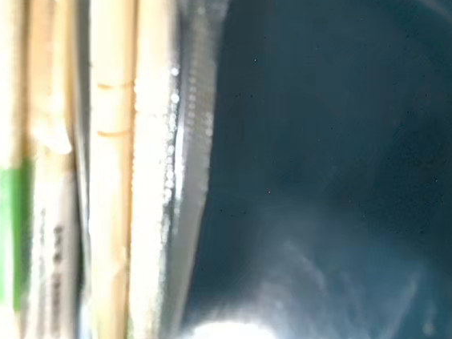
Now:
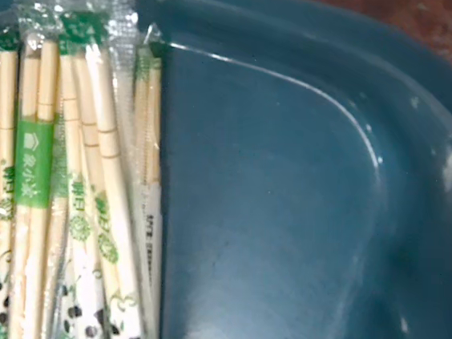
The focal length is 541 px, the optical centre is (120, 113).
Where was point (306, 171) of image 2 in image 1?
[345, 146]
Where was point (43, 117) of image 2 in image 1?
out of view
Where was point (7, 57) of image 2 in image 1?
out of view
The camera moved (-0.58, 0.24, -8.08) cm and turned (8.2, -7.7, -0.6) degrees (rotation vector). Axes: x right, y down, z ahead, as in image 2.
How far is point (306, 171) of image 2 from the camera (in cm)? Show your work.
Match in image 1: (345, 146)
Lens distortion: small
Without the rotation = (345, 146) rotated by (-8.2, 7.7, 0.6) degrees = (441, 233)
Shift in x = 441 - 306 = 135 px
Pixels from centre = 441 - 120 = 321 px
Depth = (focal length · move right - pixels from centre · move ahead) / shift = (541 · (-0.58) - 321 · (-8.08)) / 135 = (-313.78 - (-2593.68)) / 135 = 2279.9 / 135 = 16.9 cm
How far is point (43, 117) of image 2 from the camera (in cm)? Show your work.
Match in image 1: out of view, so can't triangulate
Depth ≈ 17.7 cm
